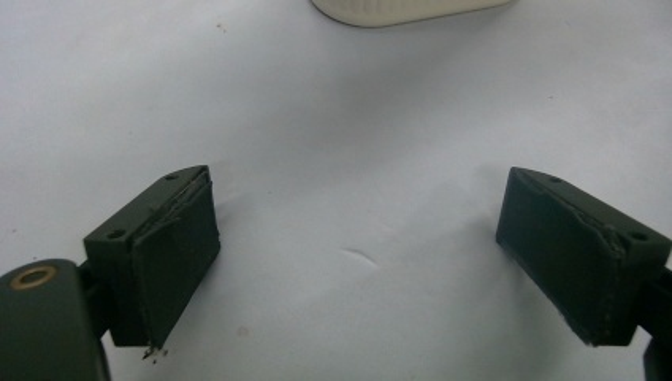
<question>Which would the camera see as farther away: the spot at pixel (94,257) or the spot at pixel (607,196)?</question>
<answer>the spot at pixel (607,196)</answer>
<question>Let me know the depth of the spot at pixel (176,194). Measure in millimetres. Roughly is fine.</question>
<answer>78 mm</answer>
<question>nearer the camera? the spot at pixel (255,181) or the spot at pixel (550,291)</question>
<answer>the spot at pixel (550,291)</answer>
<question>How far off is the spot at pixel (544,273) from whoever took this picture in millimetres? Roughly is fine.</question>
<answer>73 mm</answer>
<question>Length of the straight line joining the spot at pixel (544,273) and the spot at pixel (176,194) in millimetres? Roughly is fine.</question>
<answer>82 mm</answer>
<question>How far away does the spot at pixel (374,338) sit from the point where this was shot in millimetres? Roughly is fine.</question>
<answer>92 mm</answer>
